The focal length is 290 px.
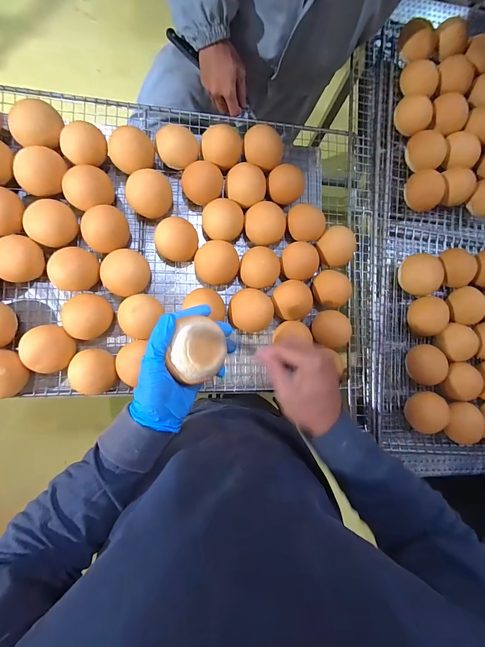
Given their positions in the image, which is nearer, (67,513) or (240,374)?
(67,513)

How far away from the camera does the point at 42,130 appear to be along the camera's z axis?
49.7 centimetres

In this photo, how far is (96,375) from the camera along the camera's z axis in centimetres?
48.4

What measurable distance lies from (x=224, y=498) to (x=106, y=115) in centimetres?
65.3

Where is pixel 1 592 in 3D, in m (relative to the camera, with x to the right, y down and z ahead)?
(-0.201, 0.223, 0.246)

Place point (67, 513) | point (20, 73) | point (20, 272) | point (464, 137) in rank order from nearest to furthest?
point (67, 513) → point (20, 272) → point (464, 137) → point (20, 73)

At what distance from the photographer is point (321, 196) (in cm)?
59.8

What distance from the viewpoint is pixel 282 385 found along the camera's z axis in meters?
0.333

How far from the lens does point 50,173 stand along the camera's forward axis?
483 millimetres

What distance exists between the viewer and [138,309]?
0.480m

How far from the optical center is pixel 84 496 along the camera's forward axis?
303mm

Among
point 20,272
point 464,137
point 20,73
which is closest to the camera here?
point 20,272

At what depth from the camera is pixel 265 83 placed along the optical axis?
0.596m

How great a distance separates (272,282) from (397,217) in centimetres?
30.1

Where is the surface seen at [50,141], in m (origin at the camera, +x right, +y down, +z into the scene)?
(-0.334, -0.318, 0.503)

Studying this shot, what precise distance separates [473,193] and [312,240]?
0.360 m

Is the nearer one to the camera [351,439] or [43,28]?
[351,439]

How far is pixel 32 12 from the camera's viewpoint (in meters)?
1.329

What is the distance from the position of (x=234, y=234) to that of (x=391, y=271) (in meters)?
0.319

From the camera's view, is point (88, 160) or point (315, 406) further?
point (88, 160)

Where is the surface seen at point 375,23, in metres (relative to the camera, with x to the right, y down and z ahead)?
(0.241, -0.544, 0.521)

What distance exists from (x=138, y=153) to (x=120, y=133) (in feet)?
0.133

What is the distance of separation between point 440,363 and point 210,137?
59.6 centimetres
